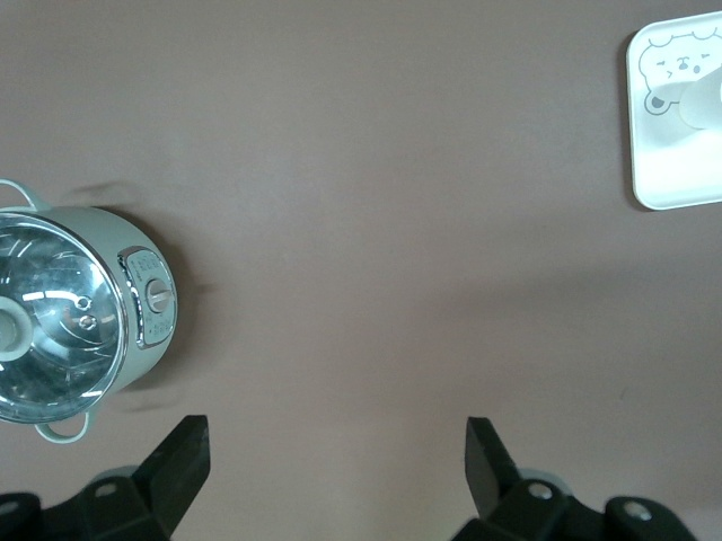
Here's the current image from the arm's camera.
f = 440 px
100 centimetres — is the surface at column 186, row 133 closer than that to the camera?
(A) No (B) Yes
B
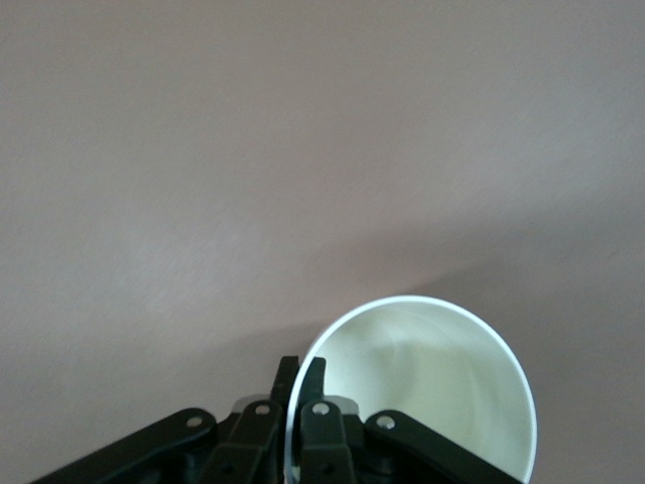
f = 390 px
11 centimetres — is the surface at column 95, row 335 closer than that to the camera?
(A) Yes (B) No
B
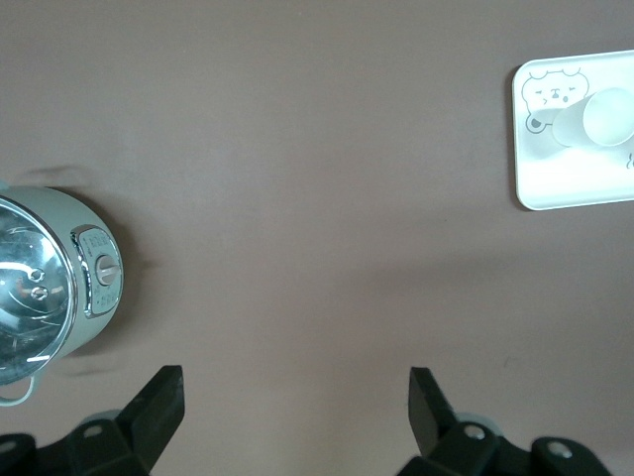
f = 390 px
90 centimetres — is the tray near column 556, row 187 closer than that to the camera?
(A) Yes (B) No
A
